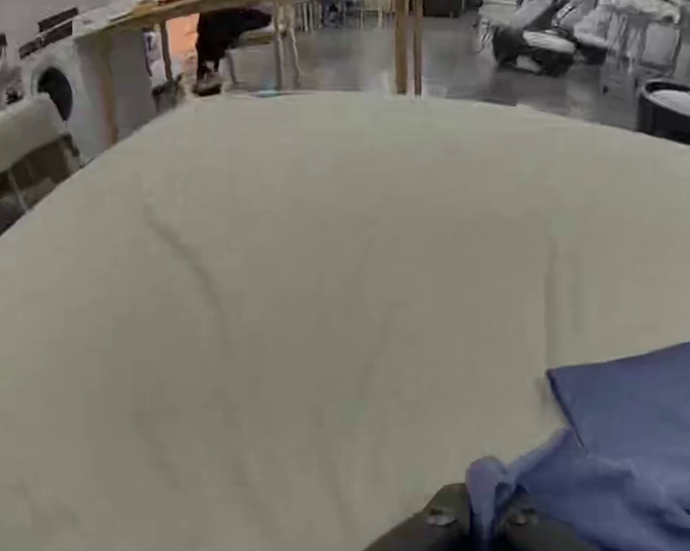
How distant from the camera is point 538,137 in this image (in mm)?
655

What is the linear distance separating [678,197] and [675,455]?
48.5cm

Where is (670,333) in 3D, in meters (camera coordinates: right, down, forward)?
(0.282, 0.049, 0.280)

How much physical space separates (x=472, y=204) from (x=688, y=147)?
0.642m

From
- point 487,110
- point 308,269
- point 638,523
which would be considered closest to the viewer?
point 638,523

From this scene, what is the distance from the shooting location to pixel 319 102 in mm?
873

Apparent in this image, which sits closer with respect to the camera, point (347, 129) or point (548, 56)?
point (347, 129)

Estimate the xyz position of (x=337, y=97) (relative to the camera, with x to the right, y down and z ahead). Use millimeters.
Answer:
(-36, -398, 894)

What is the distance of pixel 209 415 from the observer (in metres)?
0.286

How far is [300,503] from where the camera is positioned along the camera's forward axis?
227mm

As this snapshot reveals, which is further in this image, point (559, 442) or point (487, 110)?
point (487, 110)

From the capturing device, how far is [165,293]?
40.3cm

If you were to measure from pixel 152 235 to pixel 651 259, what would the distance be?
594 millimetres

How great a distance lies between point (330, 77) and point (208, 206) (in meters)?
2.993

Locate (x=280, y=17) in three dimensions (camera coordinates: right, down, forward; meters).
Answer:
(-0.561, -1.735, 2.520)

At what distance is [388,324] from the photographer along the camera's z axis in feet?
1.094

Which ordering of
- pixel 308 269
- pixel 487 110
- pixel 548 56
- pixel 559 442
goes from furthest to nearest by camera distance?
1. pixel 548 56
2. pixel 487 110
3. pixel 308 269
4. pixel 559 442

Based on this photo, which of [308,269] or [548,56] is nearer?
[308,269]

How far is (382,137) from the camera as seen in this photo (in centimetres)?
66.7

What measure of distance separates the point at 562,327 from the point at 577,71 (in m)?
4.081

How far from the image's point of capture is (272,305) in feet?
1.211

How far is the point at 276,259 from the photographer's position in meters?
0.422

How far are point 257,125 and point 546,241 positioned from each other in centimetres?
60.6
